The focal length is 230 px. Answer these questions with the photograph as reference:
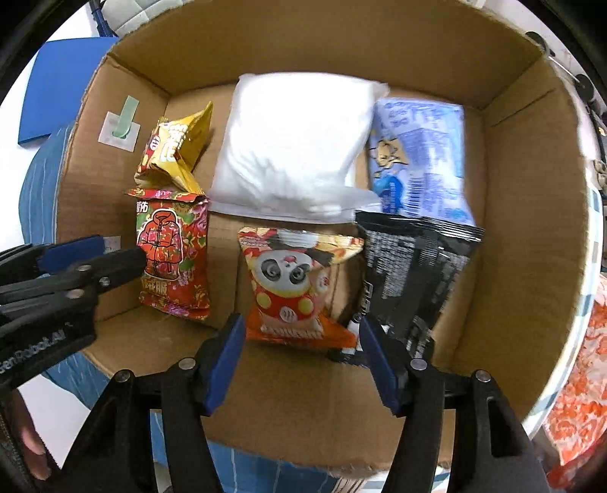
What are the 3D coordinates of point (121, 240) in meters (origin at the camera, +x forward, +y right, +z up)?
(0.201, -0.196, 0.019)

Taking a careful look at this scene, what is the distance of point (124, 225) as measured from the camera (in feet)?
0.658

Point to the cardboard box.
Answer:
[531, 235]

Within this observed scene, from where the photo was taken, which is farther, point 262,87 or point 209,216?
point 209,216

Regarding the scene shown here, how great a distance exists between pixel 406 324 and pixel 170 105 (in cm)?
33.4

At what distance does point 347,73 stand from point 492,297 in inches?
9.02

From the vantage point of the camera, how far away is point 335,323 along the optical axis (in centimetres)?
20.0

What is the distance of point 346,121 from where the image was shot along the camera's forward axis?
0.486 ft

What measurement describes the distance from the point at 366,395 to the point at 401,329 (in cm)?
5.9

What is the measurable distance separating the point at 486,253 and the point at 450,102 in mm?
146

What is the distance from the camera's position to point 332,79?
0.140 m

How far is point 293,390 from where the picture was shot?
0.155m

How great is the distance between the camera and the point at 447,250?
0.444 ft

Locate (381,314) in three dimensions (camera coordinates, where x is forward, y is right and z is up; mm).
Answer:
(167, 60, -43)

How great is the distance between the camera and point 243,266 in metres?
0.209

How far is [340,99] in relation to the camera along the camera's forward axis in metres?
0.144

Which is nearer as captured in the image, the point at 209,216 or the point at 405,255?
the point at 405,255
